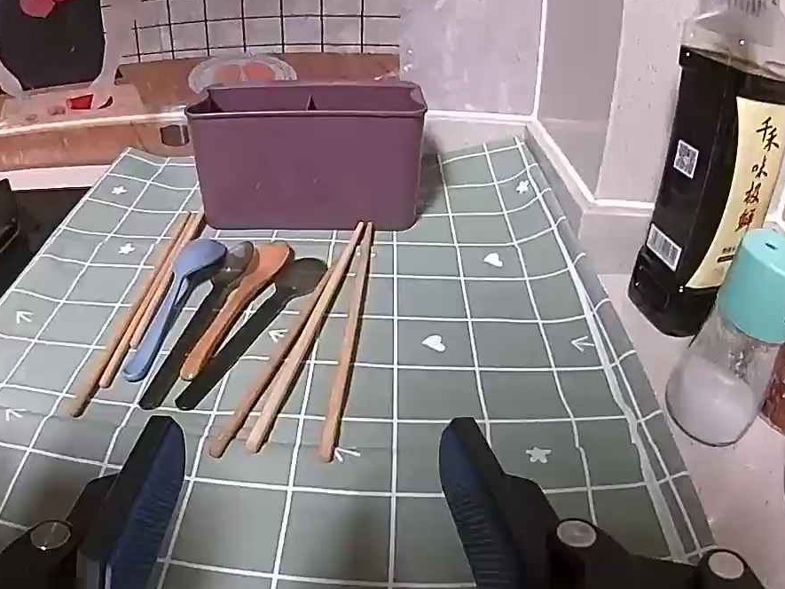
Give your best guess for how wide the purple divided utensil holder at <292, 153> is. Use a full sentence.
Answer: The estimated width of the purple divided utensil holder at <292, 153> is 180 mm.
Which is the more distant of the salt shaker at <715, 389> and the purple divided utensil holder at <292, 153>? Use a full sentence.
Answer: In terms of distance to the camera, between the salt shaker at <715, 389> and the purple divided utensil holder at <292, 153> the larger belongs to the purple divided utensil holder.
